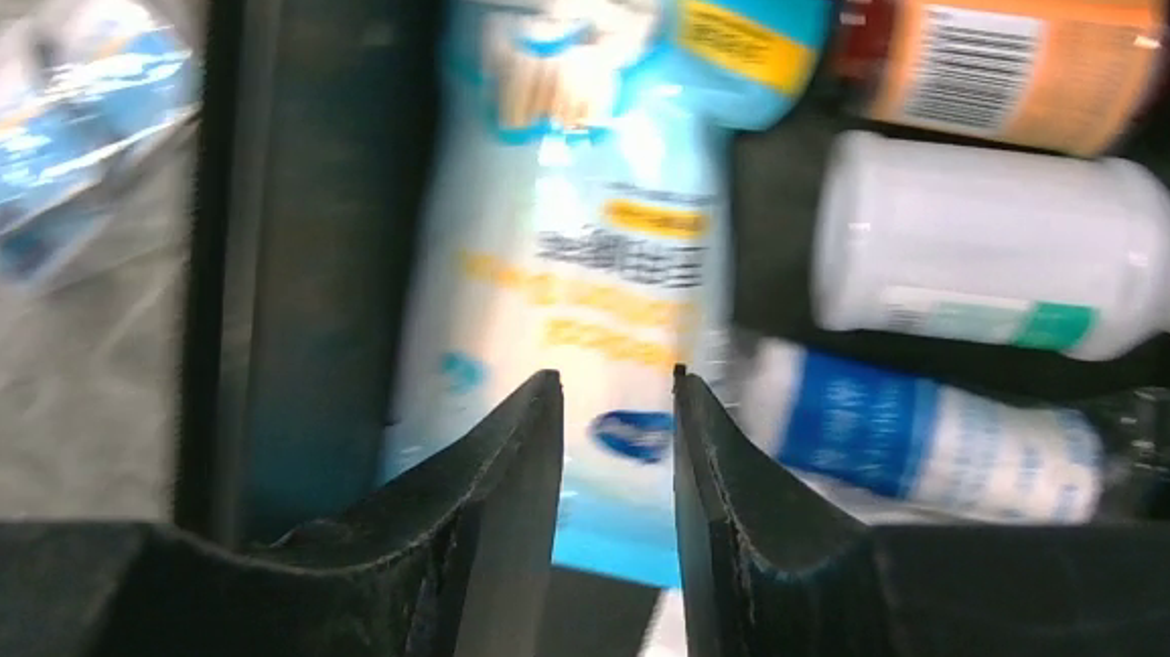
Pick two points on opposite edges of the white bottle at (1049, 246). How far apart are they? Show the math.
True size ≈ 4.0 cm
Endpoints: (1039, 347), (1059, 158)
Size in pixels = sqrt((1059 - 1039)^2 + (347 - 158)^2) = 190 px
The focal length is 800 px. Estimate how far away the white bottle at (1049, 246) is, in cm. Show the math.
Distance from the camera = focal length * true size / size in pixels = 800 * 4.0 / 190 = 16.8 cm
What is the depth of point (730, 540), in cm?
7.3
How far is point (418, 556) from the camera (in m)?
0.07
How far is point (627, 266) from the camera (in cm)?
19.2
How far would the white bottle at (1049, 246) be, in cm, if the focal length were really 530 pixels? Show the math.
Distance from the camera = focal length * true size / size in pixels = 530 * 4.0 / 190 = 11.2 cm
